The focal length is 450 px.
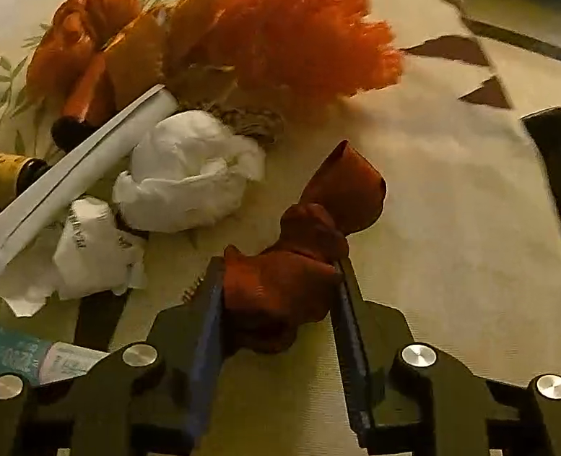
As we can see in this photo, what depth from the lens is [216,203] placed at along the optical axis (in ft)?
0.479

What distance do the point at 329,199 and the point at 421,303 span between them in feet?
0.155

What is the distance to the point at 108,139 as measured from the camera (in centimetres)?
14.9

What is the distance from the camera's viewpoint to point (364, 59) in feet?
0.490

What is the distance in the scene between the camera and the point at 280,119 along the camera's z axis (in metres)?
0.174

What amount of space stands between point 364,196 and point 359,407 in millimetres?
67

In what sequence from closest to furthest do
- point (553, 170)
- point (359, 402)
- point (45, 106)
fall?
point (359, 402) < point (45, 106) < point (553, 170)

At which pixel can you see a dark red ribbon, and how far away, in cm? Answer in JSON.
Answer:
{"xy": [307, 253], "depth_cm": 12.0}

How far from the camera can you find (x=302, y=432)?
0.120m

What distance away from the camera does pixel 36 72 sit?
0.608 ft

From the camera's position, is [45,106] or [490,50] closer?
[45,106]

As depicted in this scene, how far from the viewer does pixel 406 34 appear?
0.217 metres

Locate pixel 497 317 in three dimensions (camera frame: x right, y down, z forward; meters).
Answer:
(0.070, 0.031, 0.132)

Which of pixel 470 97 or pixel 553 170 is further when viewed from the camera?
pixel 553 170

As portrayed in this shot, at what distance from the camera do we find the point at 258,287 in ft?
0.369

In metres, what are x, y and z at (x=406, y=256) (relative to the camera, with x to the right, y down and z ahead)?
(0.043, 0.011, 0.148)

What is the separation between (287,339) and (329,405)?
25 millimetres

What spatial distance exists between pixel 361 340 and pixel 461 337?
0.059 m
